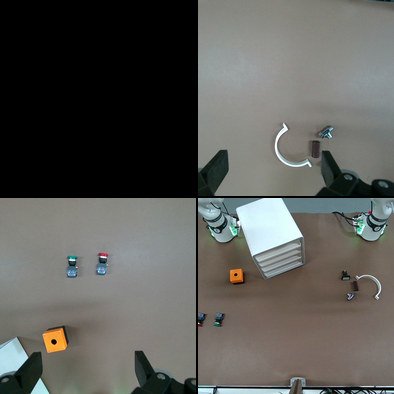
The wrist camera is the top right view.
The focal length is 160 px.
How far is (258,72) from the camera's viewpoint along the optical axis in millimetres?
592

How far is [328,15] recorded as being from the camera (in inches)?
23.59

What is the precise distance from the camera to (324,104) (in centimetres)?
62.1

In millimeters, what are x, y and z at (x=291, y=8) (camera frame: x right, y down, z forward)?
(-18, -331, 587)

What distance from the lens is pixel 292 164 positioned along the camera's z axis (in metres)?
0.61

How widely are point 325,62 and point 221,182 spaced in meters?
0.55

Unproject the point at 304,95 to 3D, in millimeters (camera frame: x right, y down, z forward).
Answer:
(31, -10, 612)

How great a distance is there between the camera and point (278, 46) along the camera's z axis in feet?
1.94

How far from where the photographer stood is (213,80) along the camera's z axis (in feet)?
1.91

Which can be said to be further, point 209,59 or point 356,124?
point 356,124

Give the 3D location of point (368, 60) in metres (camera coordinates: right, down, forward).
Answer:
(0.277, -0.142, 0.623)

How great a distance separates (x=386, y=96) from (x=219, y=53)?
66.5 centimetres

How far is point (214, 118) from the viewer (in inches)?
23.21

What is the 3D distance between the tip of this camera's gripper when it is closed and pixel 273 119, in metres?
0.45

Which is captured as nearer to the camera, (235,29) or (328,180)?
(328,180)

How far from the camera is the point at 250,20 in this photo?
22.74 inches

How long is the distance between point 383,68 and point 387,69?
0.02 meters

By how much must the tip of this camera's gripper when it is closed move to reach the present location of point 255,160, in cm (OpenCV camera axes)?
(-14.1, 18.5, 45.1)

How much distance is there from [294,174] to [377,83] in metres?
0.48

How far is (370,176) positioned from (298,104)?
415 millimetres

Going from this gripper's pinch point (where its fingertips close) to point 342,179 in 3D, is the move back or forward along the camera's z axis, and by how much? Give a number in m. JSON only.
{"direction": "back", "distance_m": 0.056}

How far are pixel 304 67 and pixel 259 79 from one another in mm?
179

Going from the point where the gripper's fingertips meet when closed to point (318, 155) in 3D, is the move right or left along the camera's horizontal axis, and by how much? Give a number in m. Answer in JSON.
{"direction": "right", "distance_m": 0.107}

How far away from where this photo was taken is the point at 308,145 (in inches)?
24.65
